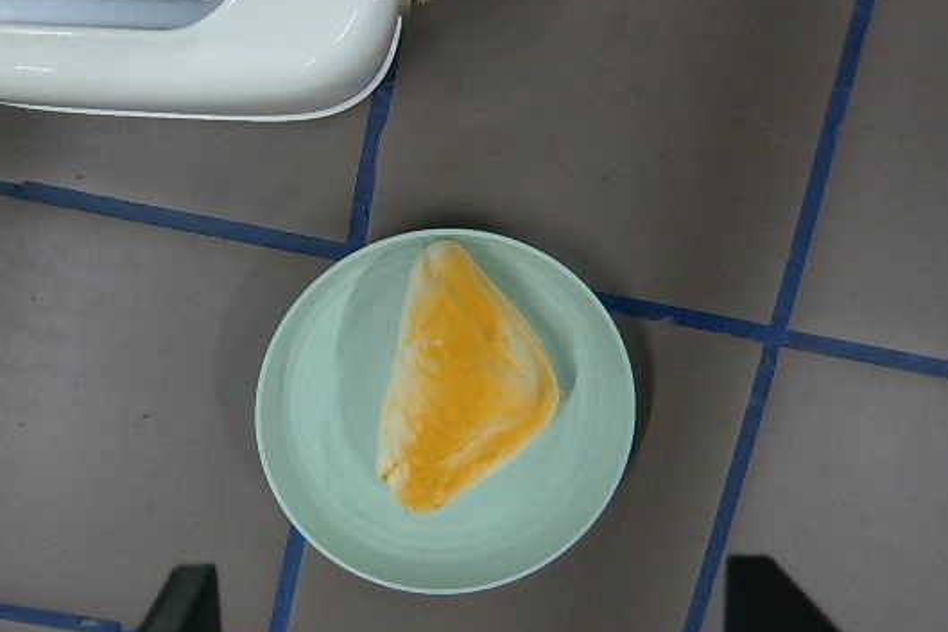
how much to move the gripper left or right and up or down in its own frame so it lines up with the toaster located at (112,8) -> left: 4.2 in, up: 5.3 in
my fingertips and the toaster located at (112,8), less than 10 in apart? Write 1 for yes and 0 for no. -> 1
